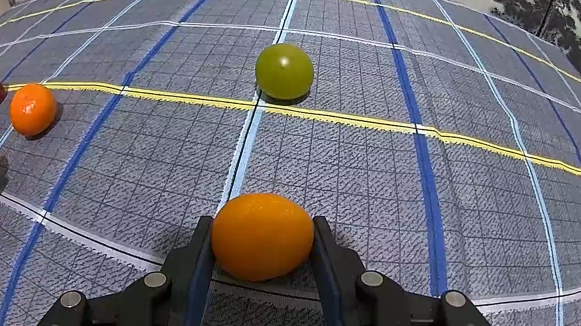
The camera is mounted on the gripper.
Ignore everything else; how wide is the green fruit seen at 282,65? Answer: 3.5 centimetres
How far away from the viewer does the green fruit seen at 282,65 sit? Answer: 16.4 centimetres
